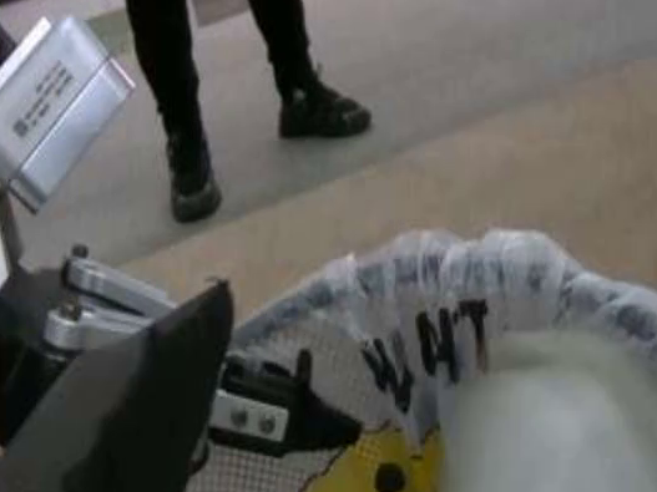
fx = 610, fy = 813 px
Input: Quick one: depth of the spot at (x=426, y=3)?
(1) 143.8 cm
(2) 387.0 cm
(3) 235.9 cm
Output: 3
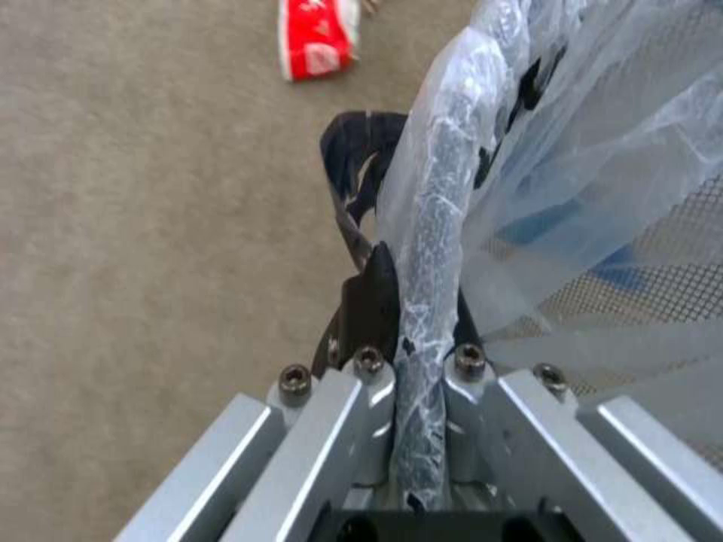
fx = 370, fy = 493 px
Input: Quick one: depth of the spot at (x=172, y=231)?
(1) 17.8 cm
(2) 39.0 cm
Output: 2
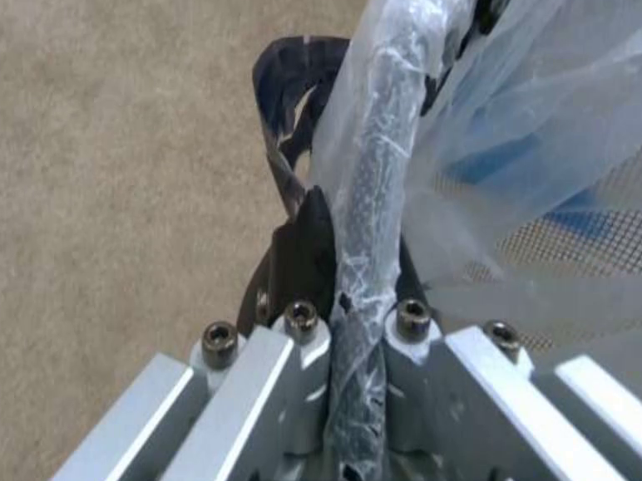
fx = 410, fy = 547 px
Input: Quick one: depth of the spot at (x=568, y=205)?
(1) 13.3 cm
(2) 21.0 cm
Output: 2
